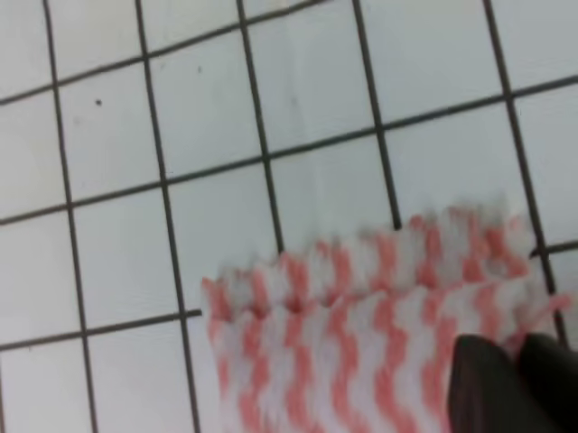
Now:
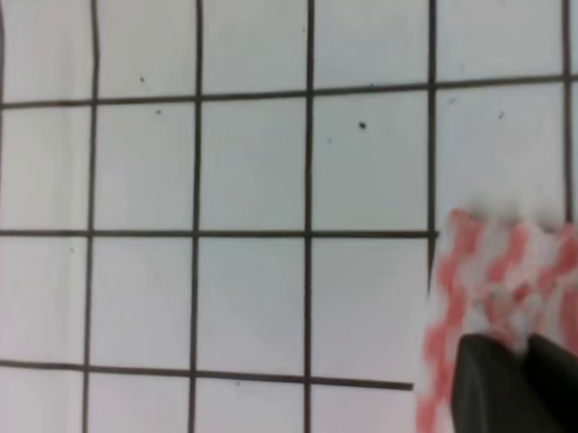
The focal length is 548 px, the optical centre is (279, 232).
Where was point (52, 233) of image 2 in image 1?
out of view
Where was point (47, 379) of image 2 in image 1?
out of view
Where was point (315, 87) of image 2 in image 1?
[150, 51]
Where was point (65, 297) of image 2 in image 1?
out of view
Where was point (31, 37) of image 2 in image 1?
out of view
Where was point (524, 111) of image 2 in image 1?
[293, 36]
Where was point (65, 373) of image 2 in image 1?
out of view
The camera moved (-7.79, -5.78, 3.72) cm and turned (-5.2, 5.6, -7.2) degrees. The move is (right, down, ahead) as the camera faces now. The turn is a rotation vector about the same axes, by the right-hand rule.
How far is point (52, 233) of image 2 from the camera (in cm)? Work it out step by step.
Match in image 1: out of view, so can't triangulate
Estimated depth ≈ 20.9 cm
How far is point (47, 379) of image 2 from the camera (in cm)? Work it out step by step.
Match in image 1: out of view, so can't triangulate
Estimated depth ≈ 20.8 cm
